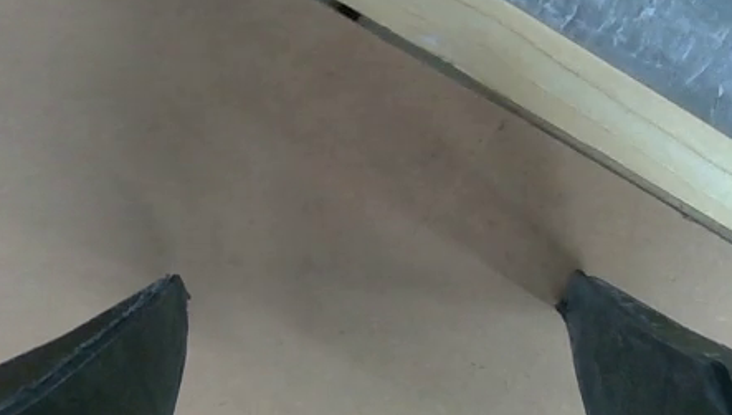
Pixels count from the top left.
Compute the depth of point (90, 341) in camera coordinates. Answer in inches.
roughly 4.3 inches
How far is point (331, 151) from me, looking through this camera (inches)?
roughly 5.7 inches
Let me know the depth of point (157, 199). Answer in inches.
roughly 6.0 inches
